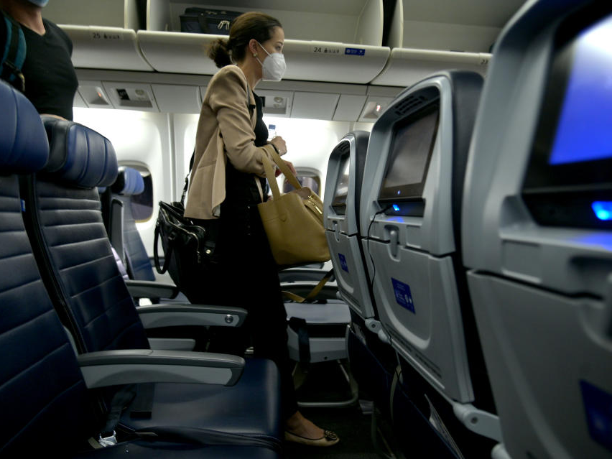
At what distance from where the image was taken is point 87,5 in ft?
11.2

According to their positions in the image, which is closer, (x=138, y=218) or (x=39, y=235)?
(x=39, y=235)

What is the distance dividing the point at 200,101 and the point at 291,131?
147cm

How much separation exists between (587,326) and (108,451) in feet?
3.56

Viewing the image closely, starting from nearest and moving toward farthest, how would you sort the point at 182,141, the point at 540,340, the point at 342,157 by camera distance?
the point at 540,340 < the point at 342,157 < the point at 182,141

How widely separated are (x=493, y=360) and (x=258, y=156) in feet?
3.66

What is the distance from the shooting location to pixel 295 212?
4.93 ft

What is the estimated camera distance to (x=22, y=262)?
0.91 metres

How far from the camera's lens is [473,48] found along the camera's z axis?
404cm

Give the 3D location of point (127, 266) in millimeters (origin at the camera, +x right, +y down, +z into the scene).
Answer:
(-1320, 271, 2605)

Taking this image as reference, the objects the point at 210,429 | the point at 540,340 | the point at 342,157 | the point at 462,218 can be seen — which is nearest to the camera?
the point at 540,340

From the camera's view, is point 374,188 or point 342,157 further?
point 342,157

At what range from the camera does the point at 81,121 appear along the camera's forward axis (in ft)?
14.7

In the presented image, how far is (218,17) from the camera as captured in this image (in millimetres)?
3046

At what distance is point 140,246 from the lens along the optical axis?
9.83 ft

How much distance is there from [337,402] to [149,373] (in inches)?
58.9

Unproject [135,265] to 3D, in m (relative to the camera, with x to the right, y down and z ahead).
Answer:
(-1.39, 0.29, 2.87)

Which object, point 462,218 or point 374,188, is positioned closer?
point 462,218

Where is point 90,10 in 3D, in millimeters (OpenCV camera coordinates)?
(-2104, -2143, 3433)

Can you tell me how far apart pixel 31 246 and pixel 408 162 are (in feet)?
3.69

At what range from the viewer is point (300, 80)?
11.7ft

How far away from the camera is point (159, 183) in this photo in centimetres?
456

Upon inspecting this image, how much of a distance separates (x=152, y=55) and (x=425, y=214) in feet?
10.1
